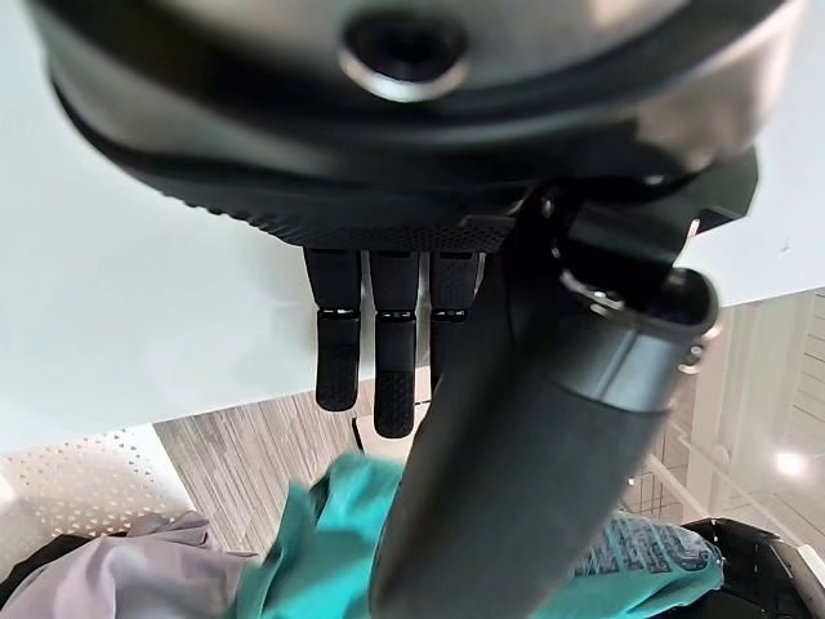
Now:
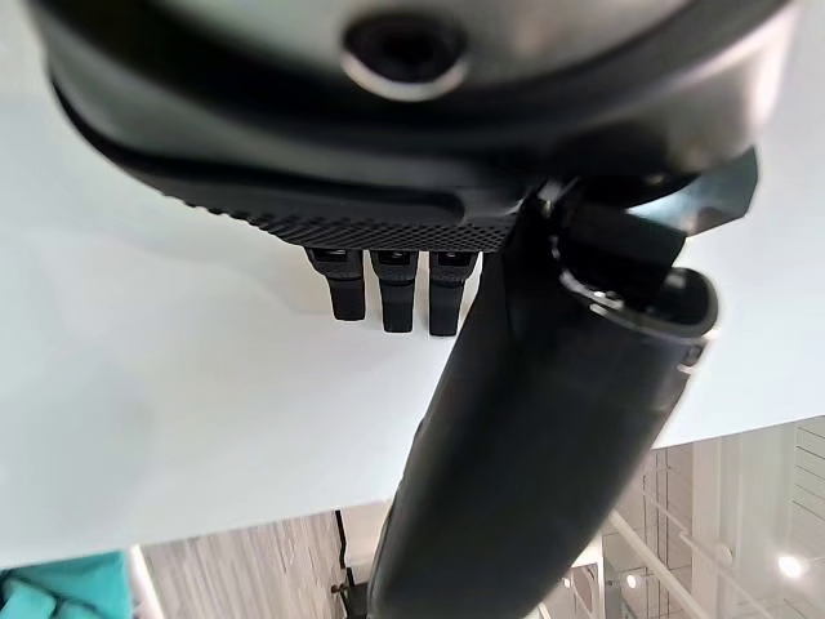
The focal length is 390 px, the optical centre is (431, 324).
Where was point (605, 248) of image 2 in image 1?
on the gripper
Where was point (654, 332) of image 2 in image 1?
on the gripper
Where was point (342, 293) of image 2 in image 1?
moved
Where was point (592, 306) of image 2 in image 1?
on the gripper
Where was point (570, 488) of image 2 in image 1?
on the gripper
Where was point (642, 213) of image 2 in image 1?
moved
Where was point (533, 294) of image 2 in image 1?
on the gripper
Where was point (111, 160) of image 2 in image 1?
on the gripper
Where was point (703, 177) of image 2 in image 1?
on the gripper
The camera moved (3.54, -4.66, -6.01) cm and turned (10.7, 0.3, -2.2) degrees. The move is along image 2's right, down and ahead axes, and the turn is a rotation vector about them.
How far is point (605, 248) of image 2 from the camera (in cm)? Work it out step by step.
Match in image 1: it moves with the camera, so can't triangulate
Estimated depth ≈ 7.0 cm
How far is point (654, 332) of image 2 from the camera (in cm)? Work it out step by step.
Match in image 1: it moves with the camera, so can't triangulate
Estimated depth ≈ 6.0 cm
